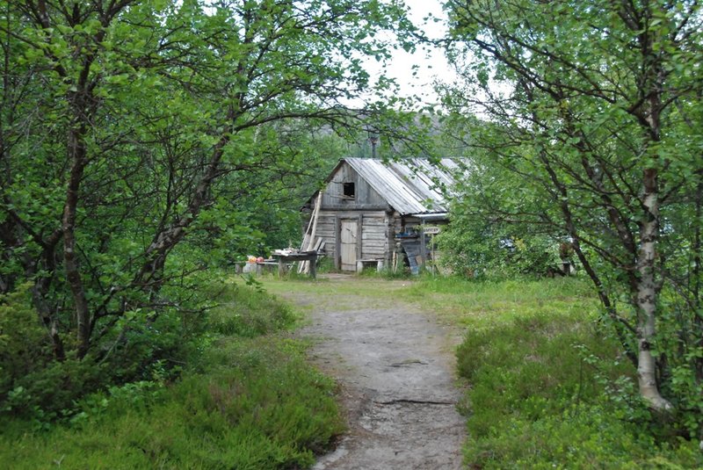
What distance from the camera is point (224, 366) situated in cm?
707

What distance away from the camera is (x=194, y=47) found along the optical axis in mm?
5855

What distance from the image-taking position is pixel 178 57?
574 centimetres

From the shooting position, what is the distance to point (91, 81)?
4.88 m

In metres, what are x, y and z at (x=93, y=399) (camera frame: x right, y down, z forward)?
(-2.44, 1.55, 5.41)

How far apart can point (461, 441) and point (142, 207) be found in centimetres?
430

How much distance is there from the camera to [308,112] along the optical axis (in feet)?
23.8

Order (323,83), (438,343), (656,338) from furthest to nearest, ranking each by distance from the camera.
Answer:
(438,343) → (323,83) → (656,338)

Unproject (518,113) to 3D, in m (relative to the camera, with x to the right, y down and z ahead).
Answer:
(1.77, -1.29, 6.08)

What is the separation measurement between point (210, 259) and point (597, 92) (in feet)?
13.2

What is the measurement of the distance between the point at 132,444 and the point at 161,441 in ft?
0.80

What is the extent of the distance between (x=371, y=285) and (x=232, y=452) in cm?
1581

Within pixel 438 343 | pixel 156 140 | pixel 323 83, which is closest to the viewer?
pixel 156 140

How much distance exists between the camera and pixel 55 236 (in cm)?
554

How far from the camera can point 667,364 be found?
193 inches

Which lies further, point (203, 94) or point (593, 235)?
point (203, 94)

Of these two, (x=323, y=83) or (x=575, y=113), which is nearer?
(x=575, y=113)

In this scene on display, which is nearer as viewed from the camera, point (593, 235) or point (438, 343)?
point (593, 235)

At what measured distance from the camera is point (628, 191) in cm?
499

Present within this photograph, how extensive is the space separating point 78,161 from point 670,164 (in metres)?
4.91

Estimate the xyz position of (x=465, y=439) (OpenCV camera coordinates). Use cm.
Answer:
(116, 208, 581)

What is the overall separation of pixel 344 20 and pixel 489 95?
6.67 feet

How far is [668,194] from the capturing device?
461cm
